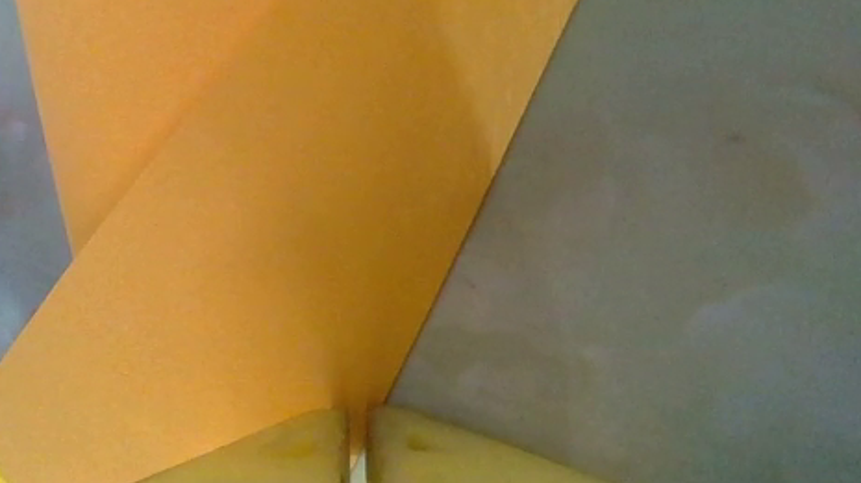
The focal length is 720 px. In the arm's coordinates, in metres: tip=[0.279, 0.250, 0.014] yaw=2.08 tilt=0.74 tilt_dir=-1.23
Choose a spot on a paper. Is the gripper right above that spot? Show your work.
Paper: at (254, 291)
Where the gripper would land: (375, 429)
Error right in the image ≈ -0.013 m
Error up in the image ≈ 0.019 m
Image right, in the arm's axes = (cos(yaw), sin(yaw)) = (cos(2.08), sin(2.08)) = (-0.487, 0.873)
Image up, in the arm's axes = (-sin(yaw), cos(yaw)) = (-0.873, -0.487)
Move = error right * image right + error up * image up = -0.013 * (-0.487, 0.873) + 0.019 * (-0.873, -0.487) = (-0.010, -0.021) m
Target = tip + move = (0.279, 0.250) + (-0.010, -0.021) = (0.269, 0.229) m
Length of the move = sqrt((-0.010)^2 + (-0.021)^2) = 0.023 m
Lined up (within 0.02 m)? 0.023 >= 0.02, so no
